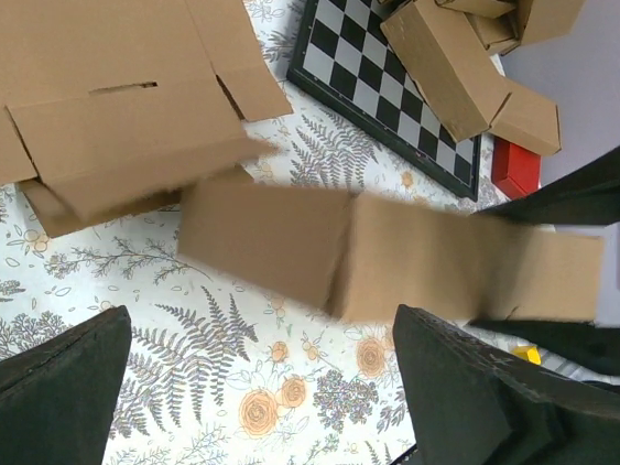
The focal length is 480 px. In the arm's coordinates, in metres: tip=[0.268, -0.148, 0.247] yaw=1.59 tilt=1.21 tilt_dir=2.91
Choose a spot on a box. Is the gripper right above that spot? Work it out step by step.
Box: pixel (356, 253)
Going straight down, the gripper lands at: (85, 355)
Offset right in the image ≈ 0.060 m
Offset up in the image ≈ 0.034 m
Image right, in the arm's axes = (cos(yaw), sin(yaw)) = (cos(1.59), sin(1.59)) = (-0.019, 1.000)
Image up, in the arm's axes = (-sin(yaw), cos(yaw)) = (-1.000, -0.019)
Move = offset right × image right + offset up × image up = 0.060 × (-0.019, 1.000) + 0.034 × (-1.000, -0.019) = (-0.035, 0.059) m
New position = tip + move = (0.268, -0.148) + (-0.035, 0.059) = (0.233, -0.089) m
Length of the move = √((-0.035)² + 0.059²) = 0.069 m
Lined up (within 0.02 m)? 0.069 ≥ 0.02, so no
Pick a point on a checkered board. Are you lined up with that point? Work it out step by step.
Checkered board: pixel (347, 71)
Going straight down, the gripper lands at: (85, 355)
Offset right in the image ≈ 0.241 m
Offset up in the image ≈ 0.315 m
Image right, in the arm's axes = (cos(yaw), sin(yaw)) = (cos(1.59), sin(1.59)) = (-0.019, 1.000)
Image up, in the arm's axes = (-sin(yaw), cos(yaw)) = (-1.000, -0.019)
Move = offset right × image right + offset up × image up = 0.241 × (-0.019, 1.000) + 0.315 × (-1.000, -0.019) = (-0.320, 0.235) m
New position = tip + move = (0.268, -0.148) + (-0.320, 0.235) = (-0.052, 0.087) m
Length of the move = √((-0.320)² + 0.235²) = 0.397 m
Lined up (within 0.02 m)? 0.397 ≥ 0.02, so no
